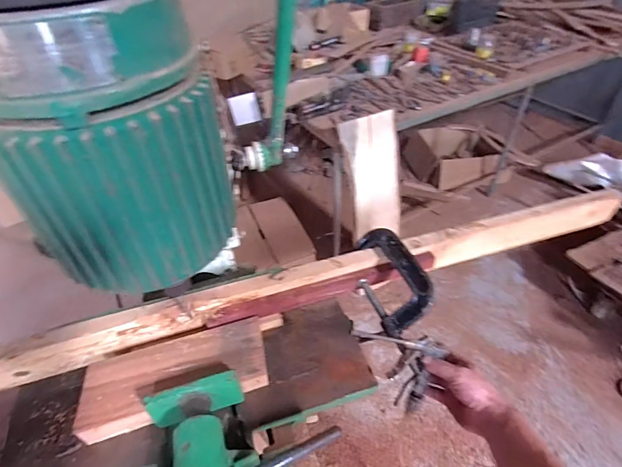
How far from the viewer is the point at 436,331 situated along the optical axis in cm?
156.3

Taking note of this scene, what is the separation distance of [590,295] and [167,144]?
74.30 inches

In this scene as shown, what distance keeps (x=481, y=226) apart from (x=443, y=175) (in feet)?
5.192

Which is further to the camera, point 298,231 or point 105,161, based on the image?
point 298,231

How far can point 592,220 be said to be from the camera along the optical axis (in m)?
0.785

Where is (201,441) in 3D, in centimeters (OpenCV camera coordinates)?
(-12.5, 23.7, 42.1)

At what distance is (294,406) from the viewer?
0.546 metres

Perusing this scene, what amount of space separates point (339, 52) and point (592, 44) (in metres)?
1.270

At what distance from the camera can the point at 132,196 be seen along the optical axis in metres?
0.300

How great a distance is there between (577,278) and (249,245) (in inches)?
57.42

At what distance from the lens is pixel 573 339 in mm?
1504

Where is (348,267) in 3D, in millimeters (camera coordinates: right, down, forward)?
(66, 59, 650)

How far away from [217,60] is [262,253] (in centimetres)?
93.2

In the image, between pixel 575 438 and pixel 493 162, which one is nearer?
pixel 575 438

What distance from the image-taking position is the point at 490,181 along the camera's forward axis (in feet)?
6.877

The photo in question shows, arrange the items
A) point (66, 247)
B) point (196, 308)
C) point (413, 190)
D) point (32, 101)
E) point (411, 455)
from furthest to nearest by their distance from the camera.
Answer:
point (413, 190), point (411, 455), point (196, 308), point (66, 247), point (32, 101)

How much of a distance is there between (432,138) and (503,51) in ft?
2.387

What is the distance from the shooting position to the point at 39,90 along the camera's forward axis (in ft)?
0.797

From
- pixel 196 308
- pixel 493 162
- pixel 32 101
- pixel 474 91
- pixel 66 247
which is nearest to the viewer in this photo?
pixel 32 101

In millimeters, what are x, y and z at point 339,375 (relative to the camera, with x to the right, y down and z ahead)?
(44, 221, 575)

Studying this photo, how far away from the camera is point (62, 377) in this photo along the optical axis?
1.886 ft

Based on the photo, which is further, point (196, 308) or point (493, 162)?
point (493, 162)

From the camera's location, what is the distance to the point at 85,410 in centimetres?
49.5
